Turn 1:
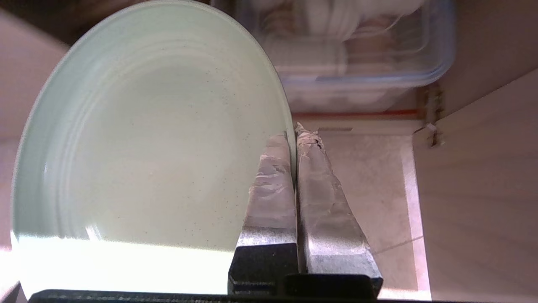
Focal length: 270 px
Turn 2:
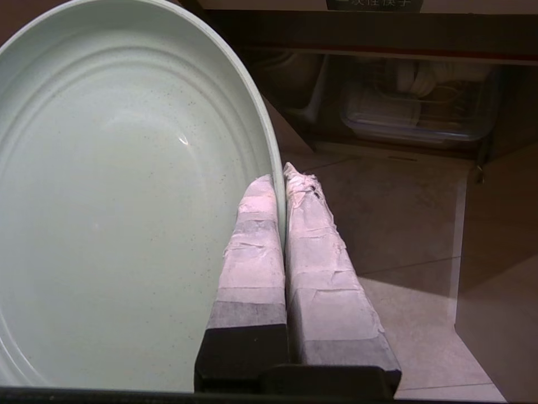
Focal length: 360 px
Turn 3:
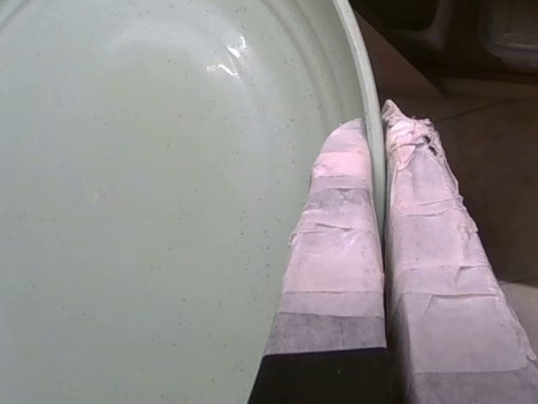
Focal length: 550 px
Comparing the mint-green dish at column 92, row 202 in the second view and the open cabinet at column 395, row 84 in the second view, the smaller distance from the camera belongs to the mint-green dish.
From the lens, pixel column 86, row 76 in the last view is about 189 millimeters away.
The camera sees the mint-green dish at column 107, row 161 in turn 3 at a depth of 185 millimeters.
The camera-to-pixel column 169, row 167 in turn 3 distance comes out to 176 millimeters.
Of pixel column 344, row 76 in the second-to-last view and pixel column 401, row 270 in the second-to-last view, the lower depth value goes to pixel column 344, row 76 in the second-to-last view.
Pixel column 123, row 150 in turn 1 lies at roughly 189 millimeters from the camera.
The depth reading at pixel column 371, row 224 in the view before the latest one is 1059 millimeters.
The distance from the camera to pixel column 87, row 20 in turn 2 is 164 millimeters.
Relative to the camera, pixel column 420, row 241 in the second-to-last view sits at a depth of 1022 millimeters.
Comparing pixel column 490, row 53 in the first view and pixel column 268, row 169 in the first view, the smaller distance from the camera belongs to pixel column 268, row 169 in the first view.
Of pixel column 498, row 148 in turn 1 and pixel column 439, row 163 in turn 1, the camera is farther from pixel column 439, row 163 in turn 1.
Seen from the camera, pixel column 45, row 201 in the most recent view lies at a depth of 193 millimeters.
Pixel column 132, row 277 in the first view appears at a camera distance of 172 millimeters.
